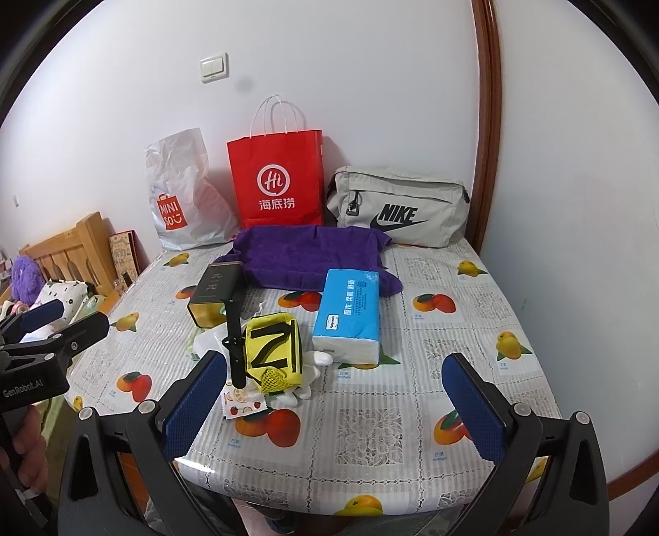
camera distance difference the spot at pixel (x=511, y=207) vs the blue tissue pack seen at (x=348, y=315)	219 mm.
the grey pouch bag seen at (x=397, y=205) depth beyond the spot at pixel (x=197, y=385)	505 mm.
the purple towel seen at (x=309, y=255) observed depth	581 mm.
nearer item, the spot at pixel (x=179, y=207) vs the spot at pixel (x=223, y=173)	The spot at pixel (x=179, y=207).
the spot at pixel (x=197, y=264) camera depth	578 mm.
